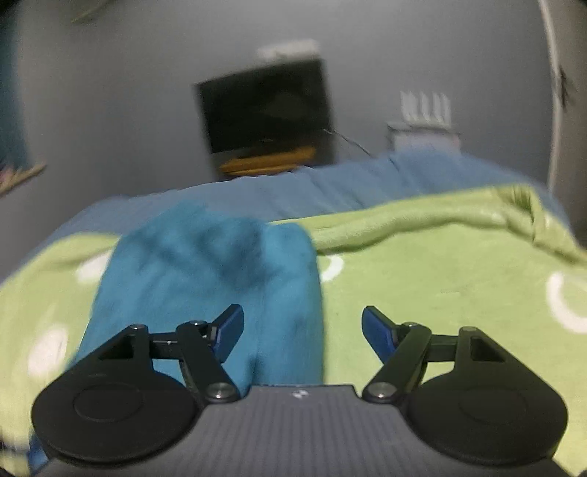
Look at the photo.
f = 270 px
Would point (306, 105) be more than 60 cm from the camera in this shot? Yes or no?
yes
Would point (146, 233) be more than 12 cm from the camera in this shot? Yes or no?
yes
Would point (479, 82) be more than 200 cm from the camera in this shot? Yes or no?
no
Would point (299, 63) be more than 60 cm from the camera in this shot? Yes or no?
yes
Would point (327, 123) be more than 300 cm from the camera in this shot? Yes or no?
no
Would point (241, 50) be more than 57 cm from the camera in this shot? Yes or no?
yes
